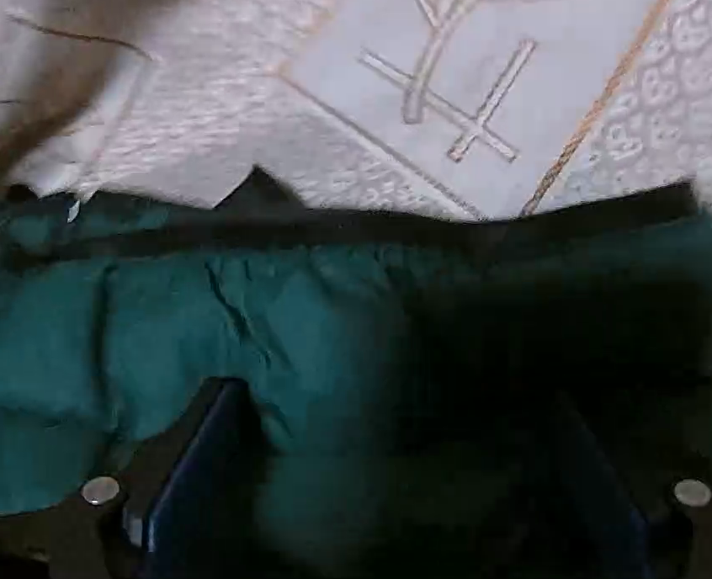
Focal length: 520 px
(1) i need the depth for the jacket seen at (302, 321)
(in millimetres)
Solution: Roughly 119 millimetres from the viewpoint.
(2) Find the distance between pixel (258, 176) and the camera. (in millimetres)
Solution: Pixel (258, 176) sits about 204 millimetres away.
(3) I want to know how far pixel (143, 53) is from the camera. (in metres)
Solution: Its depth is about 0.210 metres.
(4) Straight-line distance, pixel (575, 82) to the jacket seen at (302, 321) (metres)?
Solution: Roughly 0.123 metres.
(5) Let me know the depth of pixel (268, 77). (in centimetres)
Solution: Close to 19.9 centimetres.
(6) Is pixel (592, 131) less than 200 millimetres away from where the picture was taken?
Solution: Yes
